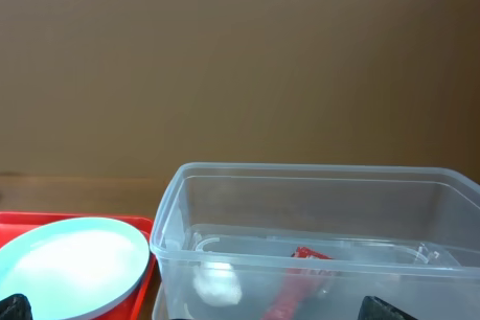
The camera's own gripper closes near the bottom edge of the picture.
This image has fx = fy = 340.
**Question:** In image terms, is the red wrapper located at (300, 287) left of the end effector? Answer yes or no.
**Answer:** No

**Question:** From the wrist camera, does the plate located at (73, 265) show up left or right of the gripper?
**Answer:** That's left.

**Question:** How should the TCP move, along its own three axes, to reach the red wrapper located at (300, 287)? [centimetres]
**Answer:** Go 8.1 centimetres to the right, 10.7 centimetres down and 13.4 centimetres forward.

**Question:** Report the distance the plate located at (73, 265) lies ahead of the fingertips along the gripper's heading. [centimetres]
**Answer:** Around 25.2 centimetres to go.

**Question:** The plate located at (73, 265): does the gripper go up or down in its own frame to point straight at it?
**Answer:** To aim directly at the plate located at (73, 265), the end effector must shift, in its own frame, down.

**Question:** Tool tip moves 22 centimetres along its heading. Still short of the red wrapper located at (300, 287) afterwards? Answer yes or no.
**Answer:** No

